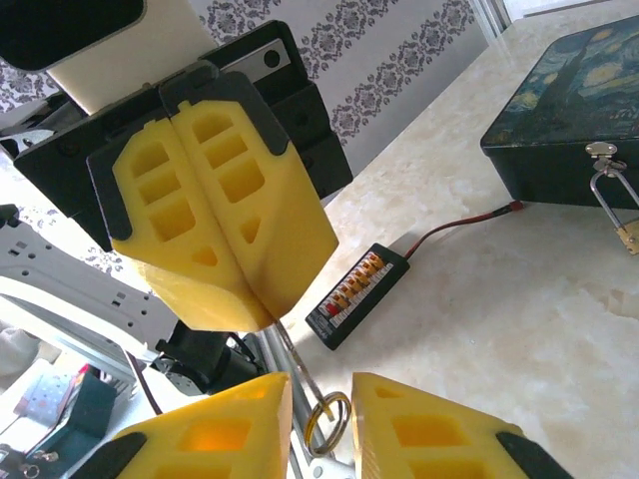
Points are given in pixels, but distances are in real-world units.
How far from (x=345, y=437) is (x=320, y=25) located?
66.2 centimetres

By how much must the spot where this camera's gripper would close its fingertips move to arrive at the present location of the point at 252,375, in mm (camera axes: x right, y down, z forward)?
(-86, 132, 402)

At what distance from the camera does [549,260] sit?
1.212ft

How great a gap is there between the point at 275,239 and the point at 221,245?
0.49 inches

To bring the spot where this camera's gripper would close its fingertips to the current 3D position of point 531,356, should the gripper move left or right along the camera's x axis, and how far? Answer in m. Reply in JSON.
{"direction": "right", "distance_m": 0.175}

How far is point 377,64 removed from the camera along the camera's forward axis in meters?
0.76

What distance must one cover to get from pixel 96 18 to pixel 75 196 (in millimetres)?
56

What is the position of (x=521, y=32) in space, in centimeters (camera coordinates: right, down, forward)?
(36.3, -38.0, 69.9)

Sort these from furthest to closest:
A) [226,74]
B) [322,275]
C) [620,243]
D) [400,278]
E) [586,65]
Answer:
[322,275]
[400,278]
[586,65]
[620,243]
[226,74]

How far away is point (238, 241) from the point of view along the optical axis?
0.09m

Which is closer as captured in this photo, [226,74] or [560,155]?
[226,74]

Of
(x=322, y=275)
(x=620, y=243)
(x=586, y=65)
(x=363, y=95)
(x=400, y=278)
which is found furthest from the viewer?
(x=363, y=95)

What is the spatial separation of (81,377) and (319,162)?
0.81 meters

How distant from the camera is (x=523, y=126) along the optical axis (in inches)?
15.12

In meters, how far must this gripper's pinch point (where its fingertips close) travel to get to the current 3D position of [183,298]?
0.04

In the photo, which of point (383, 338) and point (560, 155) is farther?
point (383, 338)

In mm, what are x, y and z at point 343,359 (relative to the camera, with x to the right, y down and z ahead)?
(28, 135, 457)

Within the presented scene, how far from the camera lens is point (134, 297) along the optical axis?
42.6 cm

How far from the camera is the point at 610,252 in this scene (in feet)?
1.10

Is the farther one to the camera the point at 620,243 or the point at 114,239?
the point at 620,243

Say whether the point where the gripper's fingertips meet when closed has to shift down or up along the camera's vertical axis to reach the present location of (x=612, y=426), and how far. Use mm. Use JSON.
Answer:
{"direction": "down", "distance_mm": 87}

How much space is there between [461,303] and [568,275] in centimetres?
10.0

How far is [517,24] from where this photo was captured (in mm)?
729

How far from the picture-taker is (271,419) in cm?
6.8

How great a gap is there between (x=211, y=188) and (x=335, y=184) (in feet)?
0.26

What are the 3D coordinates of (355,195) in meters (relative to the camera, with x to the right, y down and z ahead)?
(0.064, -0.087, 0.702)

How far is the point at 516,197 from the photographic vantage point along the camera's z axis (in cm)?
44.0
